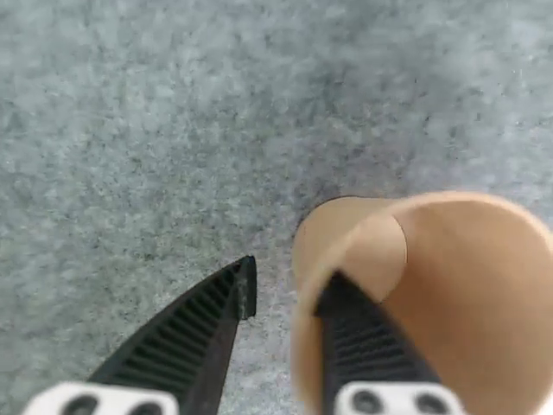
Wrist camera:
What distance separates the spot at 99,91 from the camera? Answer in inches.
Depth: 6.0 in.
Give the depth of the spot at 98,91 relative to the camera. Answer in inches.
Maybe 6.0 in.
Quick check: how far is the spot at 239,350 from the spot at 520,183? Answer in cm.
Looks like 16.1 cm.
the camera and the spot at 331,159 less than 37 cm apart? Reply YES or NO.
YES
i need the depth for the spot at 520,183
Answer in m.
Depth: 0.198 m.
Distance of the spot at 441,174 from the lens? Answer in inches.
7.4 in.
